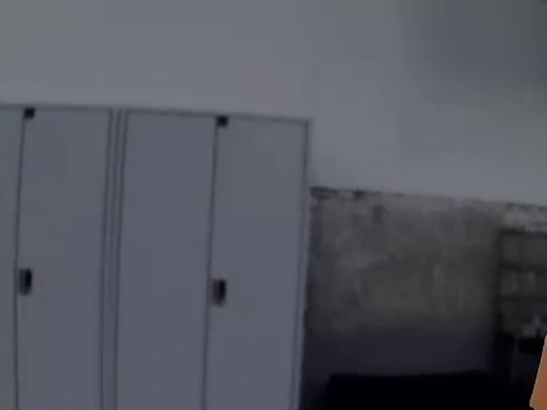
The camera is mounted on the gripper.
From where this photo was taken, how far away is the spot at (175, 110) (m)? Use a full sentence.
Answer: From where the picture was taken, the spot at (175, 110) is about 3.55 metres away.
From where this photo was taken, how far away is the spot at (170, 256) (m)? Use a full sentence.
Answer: From where the picture was taken, the spot at (170, 256) is about 3.54 metres away.
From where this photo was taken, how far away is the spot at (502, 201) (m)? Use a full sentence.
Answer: From where the picture was taken, the spot at (502, 201) is about 4.39 metres away.
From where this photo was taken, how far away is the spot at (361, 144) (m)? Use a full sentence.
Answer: From where the picture was taken, the spot at (361, 144) is about 4.22 metres away.
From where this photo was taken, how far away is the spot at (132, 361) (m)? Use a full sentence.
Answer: From where the picture was taken, the spot at (132, 361) is about 3.50 metres away.
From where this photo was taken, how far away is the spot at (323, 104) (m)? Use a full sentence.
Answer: From where the picture was taken, the spot at (323, 104) is about 4.17 metres away.
